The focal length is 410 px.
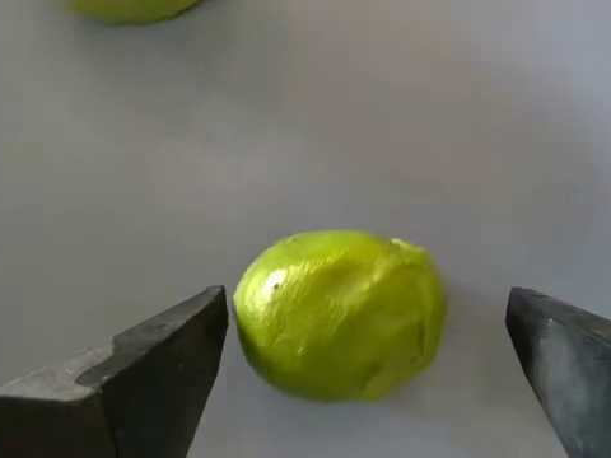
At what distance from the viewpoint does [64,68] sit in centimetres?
13.9

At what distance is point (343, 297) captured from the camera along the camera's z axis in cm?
9.1

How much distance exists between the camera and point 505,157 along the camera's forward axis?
12.4 cm

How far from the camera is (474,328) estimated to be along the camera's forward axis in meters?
0.121

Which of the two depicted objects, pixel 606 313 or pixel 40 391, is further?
pixel 606 313

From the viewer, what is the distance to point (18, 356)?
0.134 meters

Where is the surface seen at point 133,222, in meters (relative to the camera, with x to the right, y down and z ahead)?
(-0.054, -0.002, 0.133)

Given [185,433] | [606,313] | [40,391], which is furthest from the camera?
[606,313]

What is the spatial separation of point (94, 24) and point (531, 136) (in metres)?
0.146

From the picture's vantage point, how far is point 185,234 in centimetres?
13.2

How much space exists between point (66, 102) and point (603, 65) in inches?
6.73

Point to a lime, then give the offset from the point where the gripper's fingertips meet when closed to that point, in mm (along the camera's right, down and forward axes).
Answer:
[341,316], offset (-9, -1, -17)

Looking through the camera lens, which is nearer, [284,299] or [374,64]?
[284,299]

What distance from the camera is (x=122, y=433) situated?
6.5cm

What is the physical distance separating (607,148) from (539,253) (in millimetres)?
39

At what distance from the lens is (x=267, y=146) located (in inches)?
5.17

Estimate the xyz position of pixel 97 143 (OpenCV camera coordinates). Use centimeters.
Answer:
(-6.6, -2.8, 13.6)

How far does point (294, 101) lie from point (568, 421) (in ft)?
0.364
